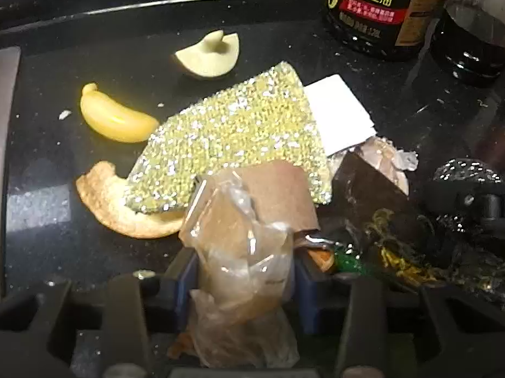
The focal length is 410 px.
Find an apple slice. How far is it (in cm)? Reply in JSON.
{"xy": [212, 57], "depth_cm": 29.5}
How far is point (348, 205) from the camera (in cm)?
19.6
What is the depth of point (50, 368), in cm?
5.6
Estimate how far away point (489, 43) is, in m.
0.305
